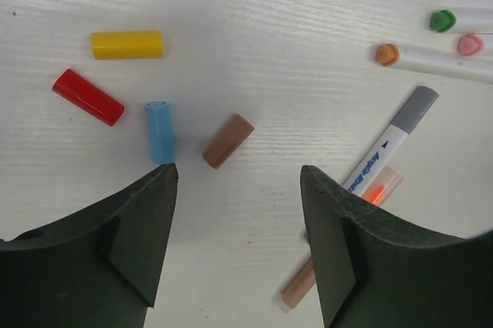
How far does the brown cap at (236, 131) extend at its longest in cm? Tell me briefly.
Around 3.0 cm, longest side.
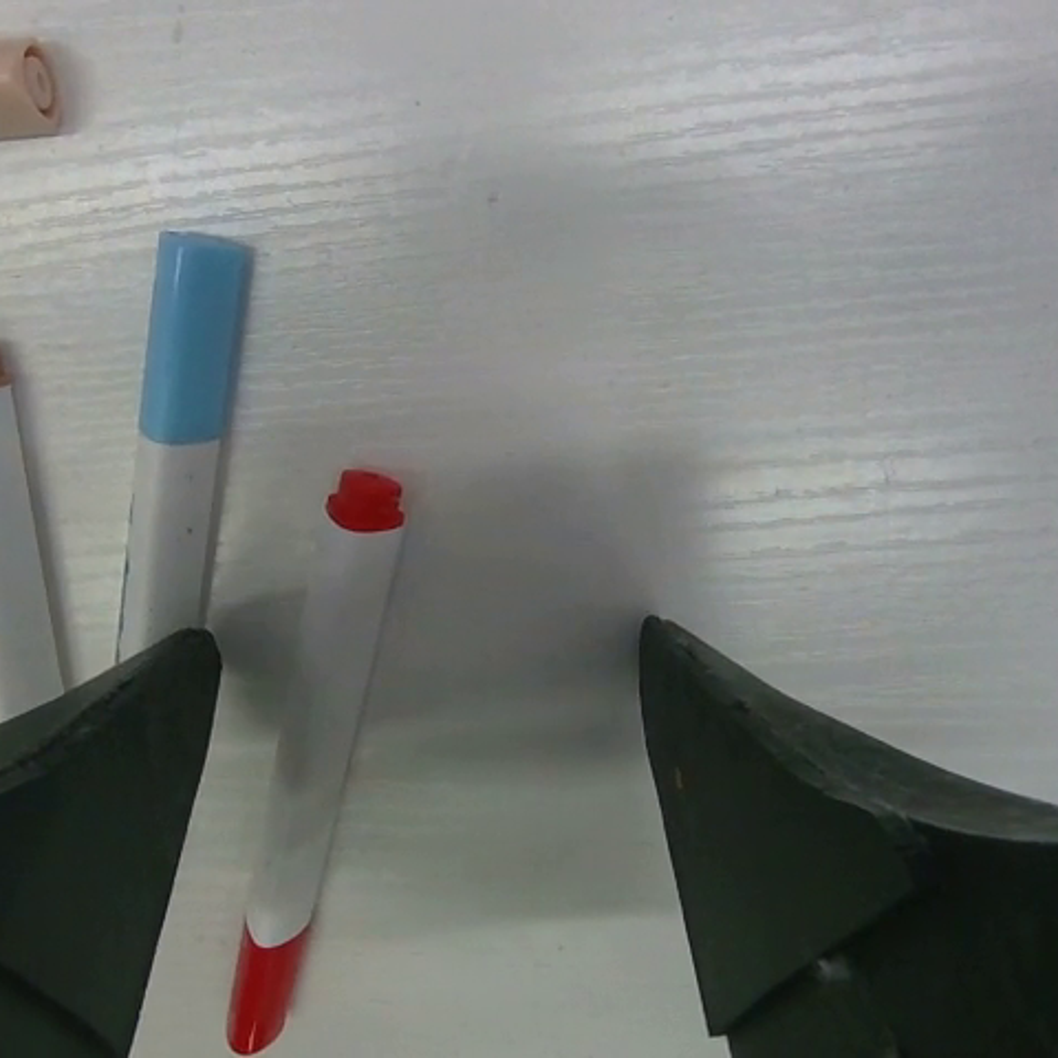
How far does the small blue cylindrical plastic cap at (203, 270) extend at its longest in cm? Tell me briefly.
Around 3.1 cm, longest side.
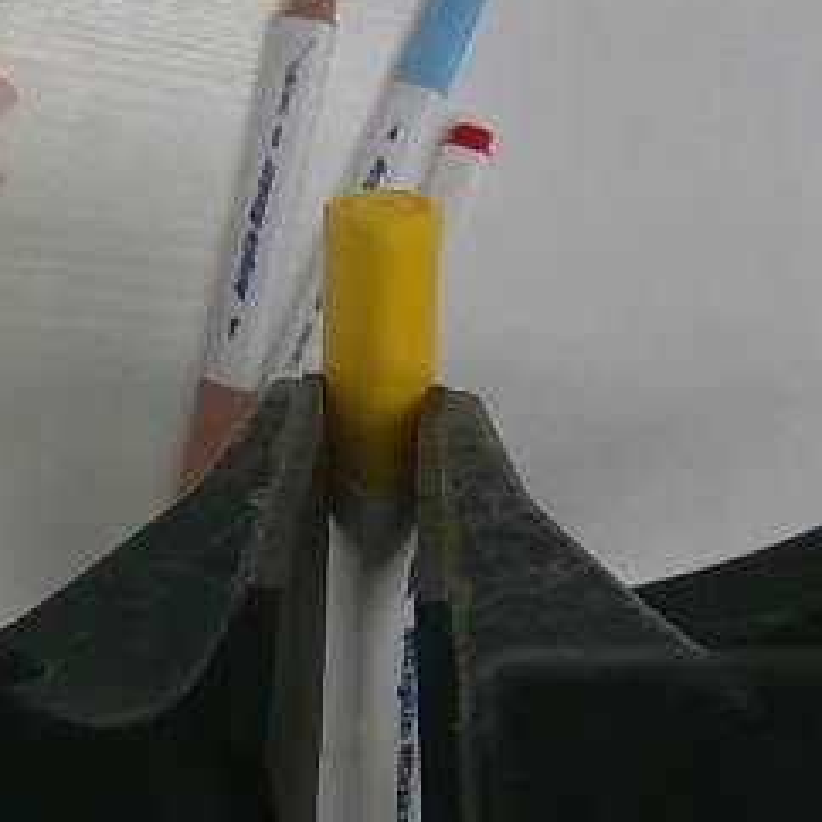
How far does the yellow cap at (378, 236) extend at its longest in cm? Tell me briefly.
Around 3.0 cm, longest side.
